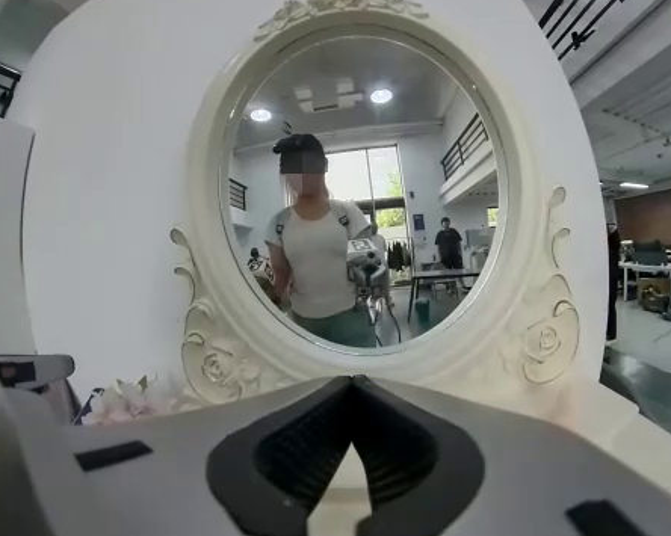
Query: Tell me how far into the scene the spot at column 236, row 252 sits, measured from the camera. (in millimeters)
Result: 329 millimeters
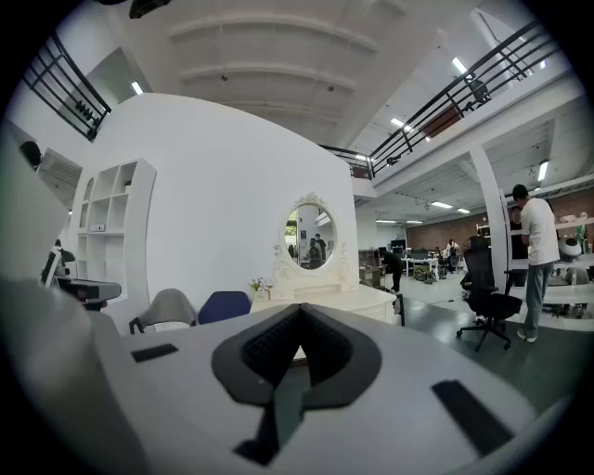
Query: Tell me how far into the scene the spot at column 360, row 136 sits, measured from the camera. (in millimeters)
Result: 4168 millimeters
